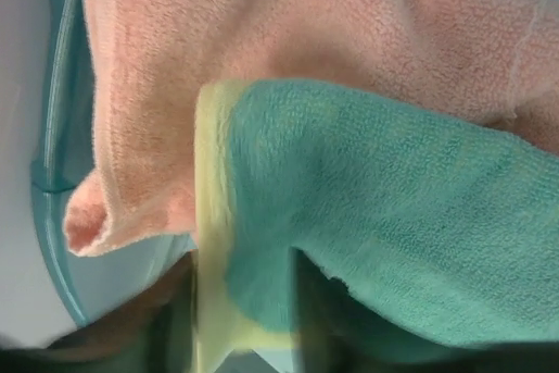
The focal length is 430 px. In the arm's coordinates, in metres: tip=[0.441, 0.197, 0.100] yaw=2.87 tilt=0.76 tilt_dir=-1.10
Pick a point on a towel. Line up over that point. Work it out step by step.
Towel: pixel (417, 25)
Spot straight below the gripper: (243, 260)
Gap right in the image ~ 0.043 m
Gap up in the image ~ 0.076 m
Image right, in the arm's axes = (cos(yaw), sin(yaw)) = (cos(2.87), sin(2.87)) = (-0.963, 0.268)
Image up, in the arm's axes = (-sin(yaw), cos(yaw)) = (-0.268, -0.963)
Move = gap right * image right + gap up * image up = 0.043 * (-0.963, 0.268) + 0.076 * (-0.268, -0.963) = (-0.062, -0.062) m
Goal = tip + move = (0.441, 0.197) + (-0.062, -0.062) = (0.379, 0.135) m
Distance to move = sqrt((-0.062)**2 + (-0.062)**2) = 0.088 m
Lined up before the move (within 0.02 m)? 0.088 >= 0.02, so no
